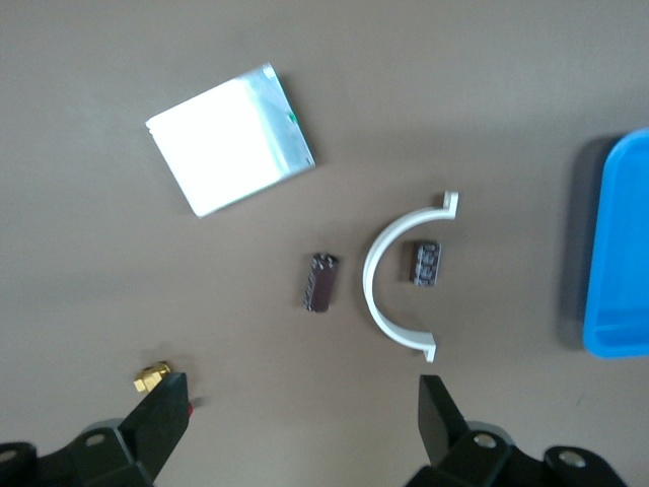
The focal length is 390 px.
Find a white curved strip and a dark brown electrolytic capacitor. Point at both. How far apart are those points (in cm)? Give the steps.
White curved strip: at (420, 340), depth ~ 46.2 cm
Dark brown electrolytic capacitor: at (322, 264), depth ~ 42.5 cm
Gap in the image plane ~ 14.6 cm
Depth gap = 46.2 - 42.5 = 3.7 cm
Total distance = sqrt(gap in the image plane**2 + depth gap**2) = sqrt(14.6**2 + 3.7**2) = 15.1 cm
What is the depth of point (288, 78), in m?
0.396
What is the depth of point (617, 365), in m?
0.506
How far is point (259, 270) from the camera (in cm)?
45.0
